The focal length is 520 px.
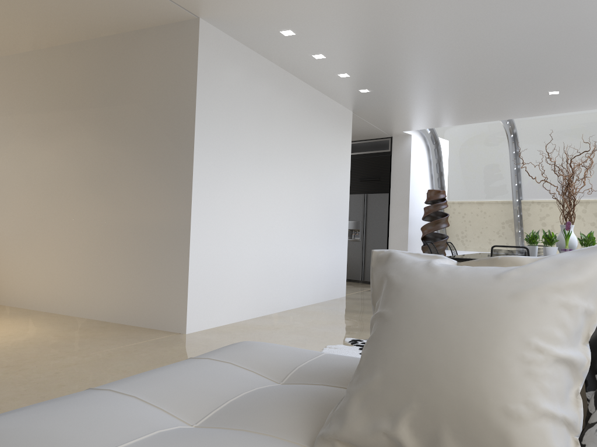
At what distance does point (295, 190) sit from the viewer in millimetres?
6507

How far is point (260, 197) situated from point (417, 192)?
197 inches

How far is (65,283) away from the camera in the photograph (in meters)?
5.45

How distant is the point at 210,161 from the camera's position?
4937mm

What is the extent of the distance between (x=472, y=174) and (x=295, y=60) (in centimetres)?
554

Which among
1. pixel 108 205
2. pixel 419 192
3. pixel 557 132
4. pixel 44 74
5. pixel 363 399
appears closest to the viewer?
pixel 363 399

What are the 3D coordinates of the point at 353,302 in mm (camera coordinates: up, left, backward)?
(-1127, -780, -7322)

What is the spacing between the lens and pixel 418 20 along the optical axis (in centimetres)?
462

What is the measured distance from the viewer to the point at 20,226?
5816 mm

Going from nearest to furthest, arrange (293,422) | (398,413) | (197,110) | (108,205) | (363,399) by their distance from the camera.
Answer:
(398,413) → (363,399) → (293,422) → (197,110) → (108,205)

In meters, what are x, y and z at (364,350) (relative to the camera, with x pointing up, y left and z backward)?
(-0.29, -0.15, -1.16)

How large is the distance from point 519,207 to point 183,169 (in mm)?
7090

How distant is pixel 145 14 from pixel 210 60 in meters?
0.69

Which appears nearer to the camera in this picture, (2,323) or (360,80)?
(2,323)

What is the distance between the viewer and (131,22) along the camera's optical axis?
4.93 m

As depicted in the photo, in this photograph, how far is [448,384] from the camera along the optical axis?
960 mm

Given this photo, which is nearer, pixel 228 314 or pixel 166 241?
pixel 166 241

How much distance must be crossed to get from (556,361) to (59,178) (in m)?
5.57

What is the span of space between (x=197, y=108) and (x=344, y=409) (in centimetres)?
405

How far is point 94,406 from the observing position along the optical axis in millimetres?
1310

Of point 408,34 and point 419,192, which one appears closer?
point 408,34

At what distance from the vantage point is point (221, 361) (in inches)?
72.9

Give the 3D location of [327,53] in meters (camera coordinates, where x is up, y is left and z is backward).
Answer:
(1.83, -0.31, -5.55)
